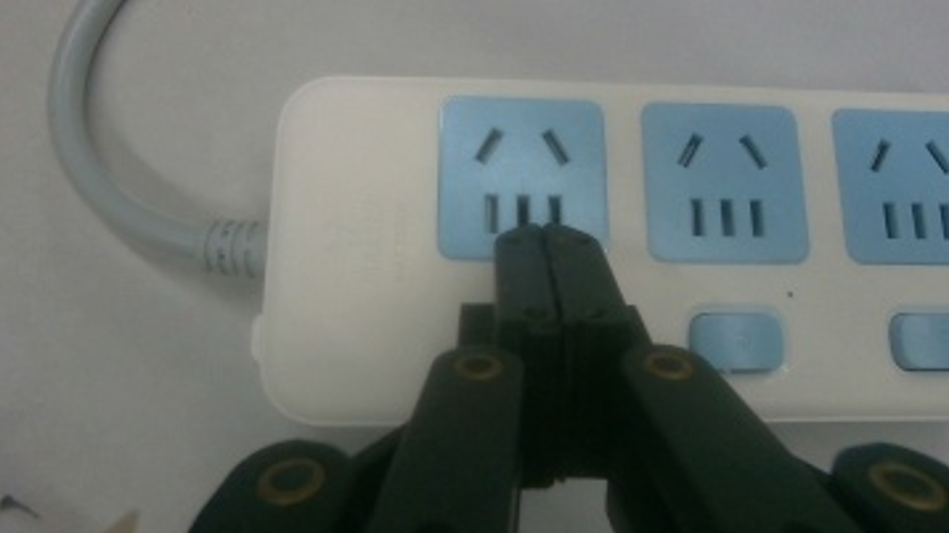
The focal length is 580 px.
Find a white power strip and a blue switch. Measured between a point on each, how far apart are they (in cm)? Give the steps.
White power strip: pixel (852, 277), depth ≈ 11.5 cm
Blue switch: pixel (937, 340), depth ≈ 11.3 cm
Gap across the image ≈ 2.0 cm
Depth gap = 11.5 - 11.3 = 0.2 cm
Total distance = √(gap across the image² + depth gap²) = √(2.0² + 0.2²) = 2.0 cm
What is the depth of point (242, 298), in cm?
13.6
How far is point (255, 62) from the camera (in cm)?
14.6
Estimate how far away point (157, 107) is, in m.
0.142
